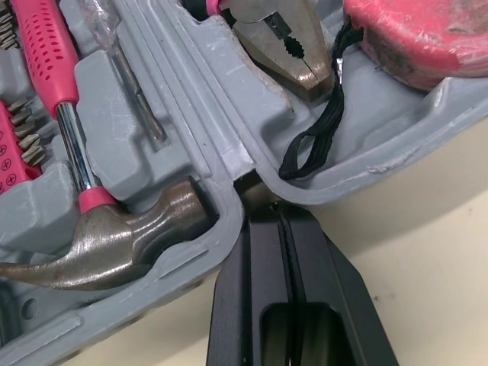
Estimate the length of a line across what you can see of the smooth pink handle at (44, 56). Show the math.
Physical span ≈ 2.2 cm
Endpoints: (27, 61), (74, 48)
Span in the image = √((74 - 27)² + (61 - 48)²) = 49 px
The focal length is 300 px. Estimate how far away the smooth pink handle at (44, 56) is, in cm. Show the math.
Distance from the camera = focal length × physical span / span in the image = 300 × 2.2 / 49 = 13.5 cm
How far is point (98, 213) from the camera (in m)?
0.099
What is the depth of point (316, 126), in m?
0.096
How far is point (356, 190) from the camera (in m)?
0.079
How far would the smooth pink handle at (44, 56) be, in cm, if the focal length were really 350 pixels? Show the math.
Distance from the camera = focal length × physical span / span in the image = 350 × 2.2 / 49 = 15.7 cm
